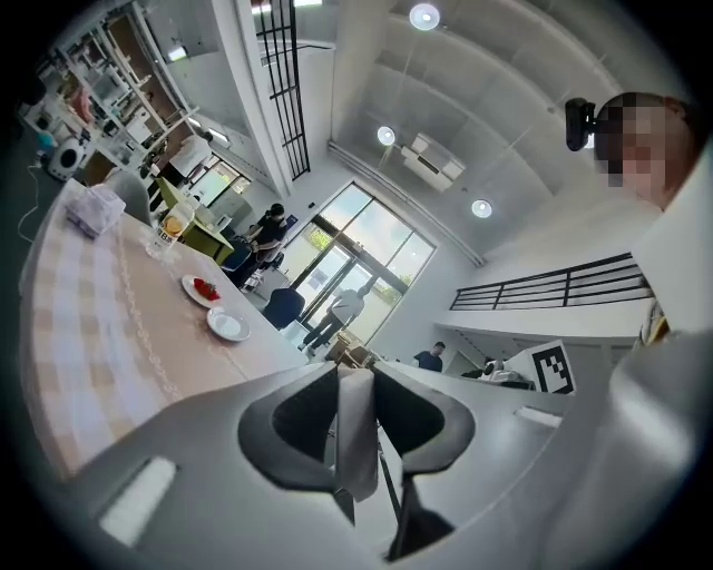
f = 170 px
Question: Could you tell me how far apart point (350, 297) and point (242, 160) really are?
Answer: About 506.5 centimetres

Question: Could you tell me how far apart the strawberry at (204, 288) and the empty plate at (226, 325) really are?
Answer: About 14.1 centimetres

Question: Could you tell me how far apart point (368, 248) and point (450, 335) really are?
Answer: About 356.4 centimetres

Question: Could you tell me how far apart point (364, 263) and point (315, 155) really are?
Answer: About 366.7 centimetres

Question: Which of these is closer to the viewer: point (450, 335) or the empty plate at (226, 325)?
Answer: The empty plate at (226, 325)

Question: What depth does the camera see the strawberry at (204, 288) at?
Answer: About 38.7 centimetres

